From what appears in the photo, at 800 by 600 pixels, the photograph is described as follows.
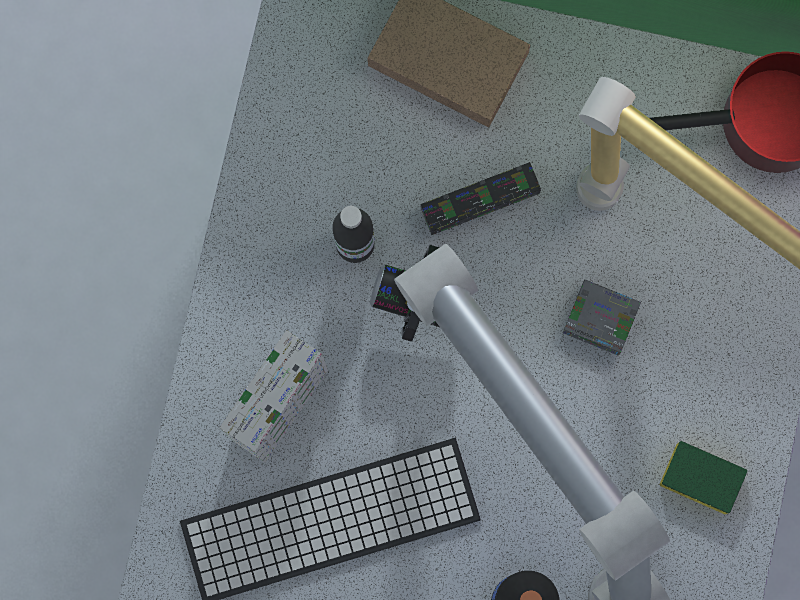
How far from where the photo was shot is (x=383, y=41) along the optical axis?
334.2cm

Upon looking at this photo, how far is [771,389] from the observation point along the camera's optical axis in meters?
3.311

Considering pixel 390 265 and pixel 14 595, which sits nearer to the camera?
pixel 390 265

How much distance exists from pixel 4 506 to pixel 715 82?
1.609 meters

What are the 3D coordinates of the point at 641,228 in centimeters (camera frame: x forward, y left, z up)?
(334.9, -37.1, 11.0)

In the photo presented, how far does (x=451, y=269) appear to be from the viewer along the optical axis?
2.874 metres

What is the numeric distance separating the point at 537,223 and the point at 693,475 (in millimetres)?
453

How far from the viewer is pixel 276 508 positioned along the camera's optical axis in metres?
3.273

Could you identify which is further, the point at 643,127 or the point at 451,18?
the point at 451,18

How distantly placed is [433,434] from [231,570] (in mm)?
366

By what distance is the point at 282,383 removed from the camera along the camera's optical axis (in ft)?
10.183

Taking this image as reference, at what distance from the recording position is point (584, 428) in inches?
130.11

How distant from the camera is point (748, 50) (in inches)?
139.49

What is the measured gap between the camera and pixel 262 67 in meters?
3.390

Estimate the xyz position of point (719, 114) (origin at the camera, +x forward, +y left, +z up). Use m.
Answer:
(3.274, -0.480, 0.278)

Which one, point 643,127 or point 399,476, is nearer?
point 643,127

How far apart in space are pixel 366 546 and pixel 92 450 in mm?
1017
